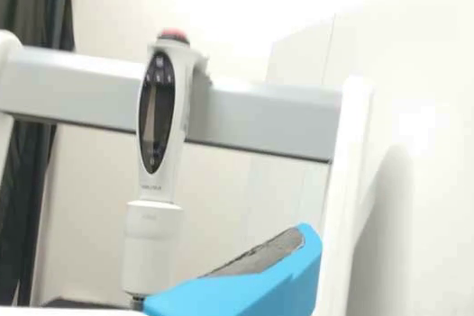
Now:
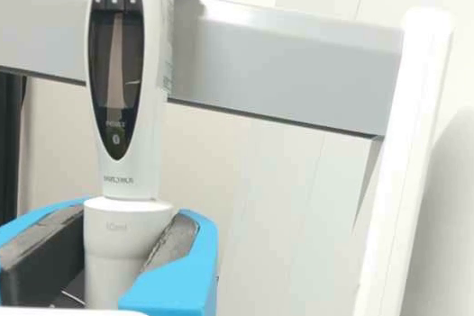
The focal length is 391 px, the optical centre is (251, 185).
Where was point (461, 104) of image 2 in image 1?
[392, 142]
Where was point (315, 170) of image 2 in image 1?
[299, 202]
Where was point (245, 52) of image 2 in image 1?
[239, 108]
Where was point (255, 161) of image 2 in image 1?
[253, 203]
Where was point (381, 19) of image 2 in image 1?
[339, 88]
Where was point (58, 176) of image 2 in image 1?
[74, 235]
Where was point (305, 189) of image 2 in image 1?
[292, 218]
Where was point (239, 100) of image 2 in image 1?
[235, 139]
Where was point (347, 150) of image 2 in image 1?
[321, 183]
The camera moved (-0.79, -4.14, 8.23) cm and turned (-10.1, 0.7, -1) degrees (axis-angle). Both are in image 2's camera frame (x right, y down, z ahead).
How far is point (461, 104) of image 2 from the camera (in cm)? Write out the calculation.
Same point in image 1: (392, 142)
Lens distortion: small
Without the rotation = (392, 142) rotated by (10.1, -0.7, 1) degrees = (393, 73)
Parallax in x = 393 - 461 = -68 px
Pixels from centre = 393 - 251 = 142 px
Depth = (focal length × move right - pixels from centre × move ahead) / parallax = (391 × (-0.79) - 142 × 8.23) / (-68) = (-308.89 - 1168.66) / (-68) = -1477.55 / (-68) = 21.7 cm
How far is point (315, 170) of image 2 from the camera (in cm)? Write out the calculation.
Same point in image 1: (299, 202)
Lens distortion: small
Without the rotation = (299, 202) rotated by (10.1, -0.7, 1) degrees = (295, 134)
Parallax in y = 134 - 170 = -36 px
Pixels from centre = 134 - 185 = -51 px
Depth = (focal length × move down - pixels from centre × move ahead) / parallax = (391 × (-4.14) - (-51) × 8.23) / (-36) = (-1618.74 - (-419.73)) / (-36) = -1199.01 / (-36) = 33.3 cm
